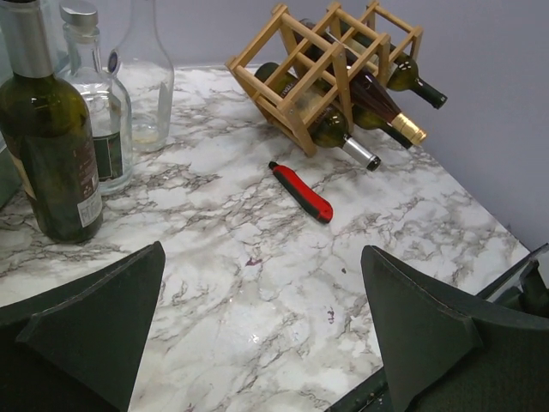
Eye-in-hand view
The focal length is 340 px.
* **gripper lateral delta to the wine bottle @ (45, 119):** left: 19.6 centimeters
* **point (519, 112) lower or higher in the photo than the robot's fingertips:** higher
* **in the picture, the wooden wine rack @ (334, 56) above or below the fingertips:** above
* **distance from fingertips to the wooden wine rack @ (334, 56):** 40.2 centimeters
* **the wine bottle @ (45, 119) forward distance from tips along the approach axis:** 16.6 centimeters
